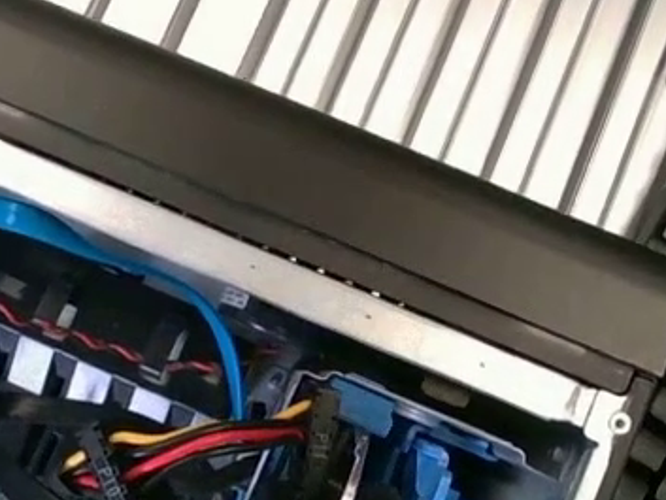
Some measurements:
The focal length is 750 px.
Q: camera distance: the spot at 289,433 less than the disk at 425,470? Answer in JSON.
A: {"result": true}
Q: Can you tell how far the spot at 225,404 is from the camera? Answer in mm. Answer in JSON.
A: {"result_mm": 229}
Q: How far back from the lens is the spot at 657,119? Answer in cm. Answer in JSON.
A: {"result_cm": 37.5}
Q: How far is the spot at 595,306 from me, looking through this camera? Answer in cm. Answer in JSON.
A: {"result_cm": 17.4}
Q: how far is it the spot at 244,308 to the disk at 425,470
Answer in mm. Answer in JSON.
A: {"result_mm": 65}
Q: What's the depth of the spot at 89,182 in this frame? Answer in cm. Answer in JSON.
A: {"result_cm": 17.0}
